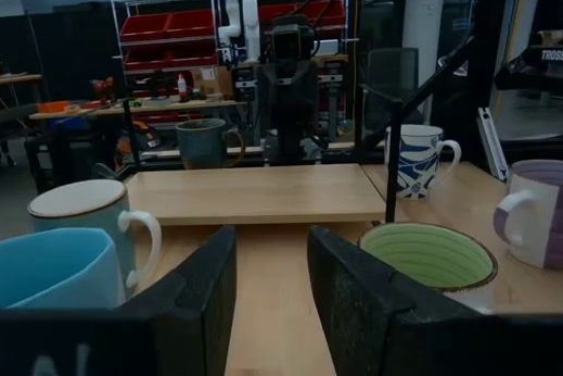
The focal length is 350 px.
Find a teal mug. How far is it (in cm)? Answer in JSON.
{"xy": [86, 203], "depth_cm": 33.6}
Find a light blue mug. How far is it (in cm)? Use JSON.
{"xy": [50, 268], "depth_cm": 18.0}
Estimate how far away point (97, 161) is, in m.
2.827
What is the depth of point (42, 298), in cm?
11.7
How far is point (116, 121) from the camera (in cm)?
301.2
